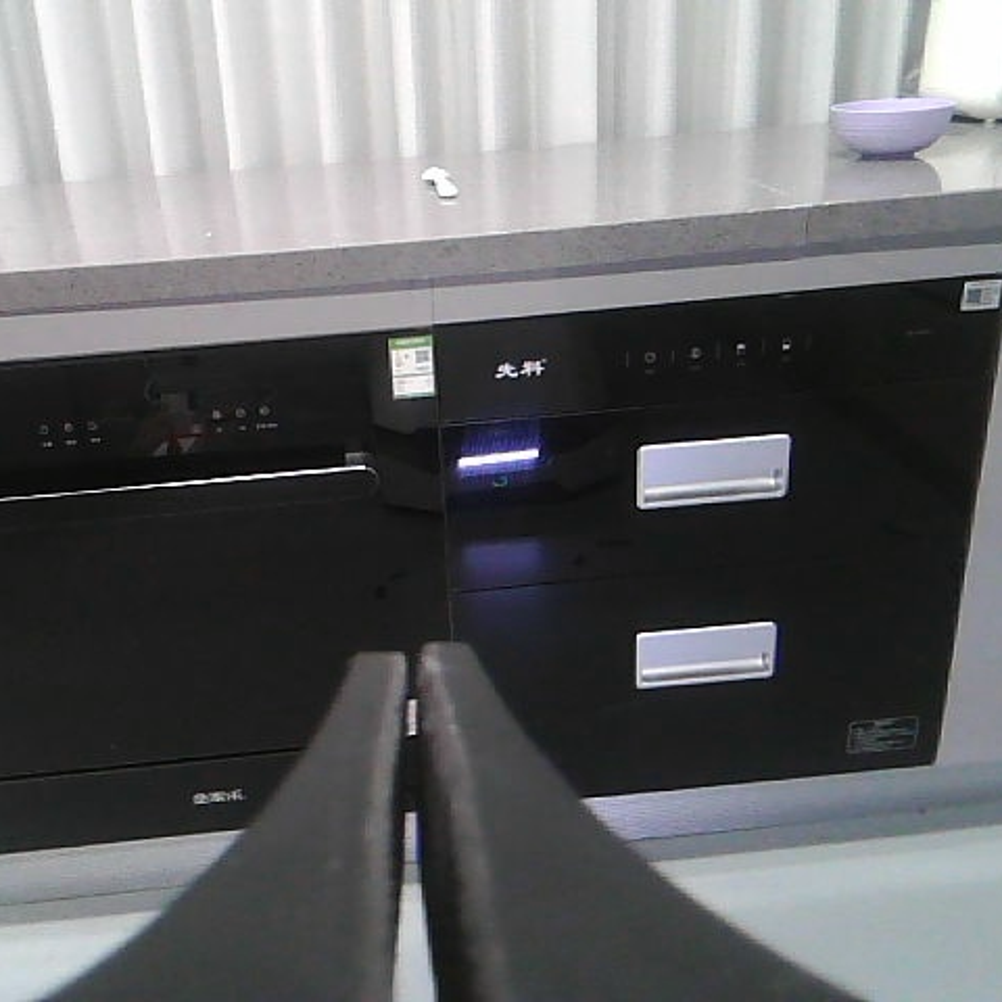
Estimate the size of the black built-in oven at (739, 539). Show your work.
Physical span ≈ 58.4 cm
Edge pixels: (449, 566), (969, 519)
Span in the image = √((969 - 449)² + (566 - 519)²) = 522 px
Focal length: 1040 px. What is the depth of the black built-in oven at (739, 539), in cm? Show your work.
Distance from the camera = focal length · physical span / span in the image = 1040 · 58.4 / 522 = 116.4 cm
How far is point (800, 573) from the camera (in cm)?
118.6
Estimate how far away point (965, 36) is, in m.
1.420
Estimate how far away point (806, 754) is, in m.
1.295
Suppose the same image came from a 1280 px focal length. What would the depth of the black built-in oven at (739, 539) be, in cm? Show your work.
Distance from the camera = focal length · physical span / span in the image = 1280 · 58.4 / 522 = 143.2 cm
